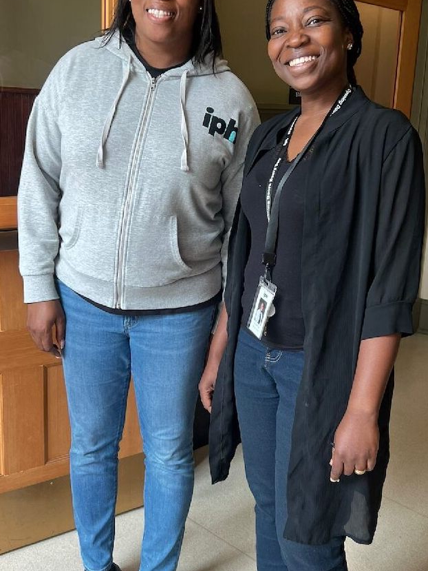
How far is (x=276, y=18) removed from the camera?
126 centimetres

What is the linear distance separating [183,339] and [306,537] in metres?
0.51

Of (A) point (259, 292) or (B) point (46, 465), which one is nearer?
(A) point (259, 292)

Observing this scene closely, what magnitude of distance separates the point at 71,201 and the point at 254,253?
44 centimetres

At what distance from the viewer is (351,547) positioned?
214 centimetres

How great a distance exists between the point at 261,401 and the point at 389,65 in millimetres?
2970

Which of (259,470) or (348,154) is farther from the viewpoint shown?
(259,470)

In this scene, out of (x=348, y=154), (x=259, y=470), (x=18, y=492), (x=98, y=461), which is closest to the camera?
(x=348, y=154)

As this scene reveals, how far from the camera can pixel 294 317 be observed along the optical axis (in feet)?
4.16

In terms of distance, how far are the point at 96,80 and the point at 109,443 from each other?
840 mm

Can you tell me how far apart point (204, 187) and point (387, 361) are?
0.58 m

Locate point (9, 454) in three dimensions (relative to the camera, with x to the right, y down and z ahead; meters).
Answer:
(-0.57, 0.47, 1.99)

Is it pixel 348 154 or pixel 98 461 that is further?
pixel 98 461

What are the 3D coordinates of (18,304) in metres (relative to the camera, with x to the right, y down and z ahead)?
(-0.53, 0.05, 1.91)

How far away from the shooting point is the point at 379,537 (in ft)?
7.23

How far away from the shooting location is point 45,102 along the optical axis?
4.97ft

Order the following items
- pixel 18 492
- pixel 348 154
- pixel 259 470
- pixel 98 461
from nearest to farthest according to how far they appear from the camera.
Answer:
pixel 348 154
pixel 259 470
pixel 98 461
pixel 18 492

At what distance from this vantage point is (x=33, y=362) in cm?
198

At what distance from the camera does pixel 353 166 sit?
116 centimetres

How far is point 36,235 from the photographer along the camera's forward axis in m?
1.58

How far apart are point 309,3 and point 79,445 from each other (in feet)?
3.65

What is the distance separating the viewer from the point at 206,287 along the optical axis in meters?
1.61

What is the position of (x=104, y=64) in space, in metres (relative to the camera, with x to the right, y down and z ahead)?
(-0.24, -0.48, 1.50)
